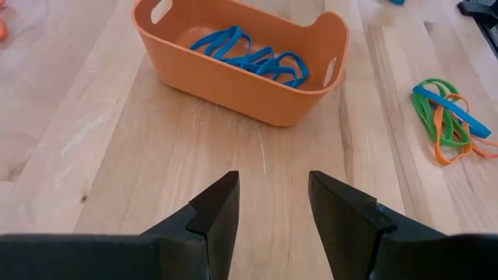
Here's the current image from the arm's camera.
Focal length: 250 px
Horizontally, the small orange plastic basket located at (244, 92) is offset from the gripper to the left.
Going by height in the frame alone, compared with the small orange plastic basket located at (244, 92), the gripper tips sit lower.
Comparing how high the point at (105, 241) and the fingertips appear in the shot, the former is lower.
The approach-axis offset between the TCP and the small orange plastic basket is 0.088 m.
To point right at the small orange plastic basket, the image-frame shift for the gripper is up.
